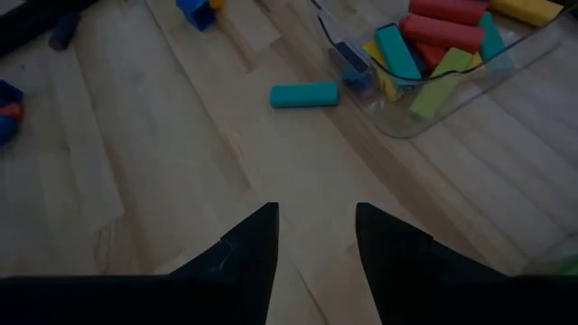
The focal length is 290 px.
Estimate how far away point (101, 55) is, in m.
0.452
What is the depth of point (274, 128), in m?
0.334
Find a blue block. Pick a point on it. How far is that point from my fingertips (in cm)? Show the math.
Where the fingertips would meet: pixel (321, 214), depth: about 10.9 cm
Blue block: pixel (308, 95), depth: about 32.6 cm
Forward = object depth - fingertip depth = 32.6 - 10.9 = 21.7 cm
Right of the fingertips: about 0.7 cm
Down from the fingertips: about -9.6 cm
Straight-line distance = sqrt(forward^2 + right^2 + down^2) = sqrt(21.7^2 + 0.7^2 + (-9.6)^2) = 23.7 cm
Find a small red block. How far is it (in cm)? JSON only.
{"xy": [13, 111], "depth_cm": 42.3}
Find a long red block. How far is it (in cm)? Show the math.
Position in the image: (432, 32)
Edges: (399, 25), (482, 42)
Size in pixels = sqrt((482 - 399)^2 + (42 - 25)^2) = 85 px
Physical size: about 8.4 cm
Distance from the camera = focal length * physical size / size in pixels = 290 * 8.4 / 85 = 28.7 cm
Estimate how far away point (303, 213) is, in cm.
28.8
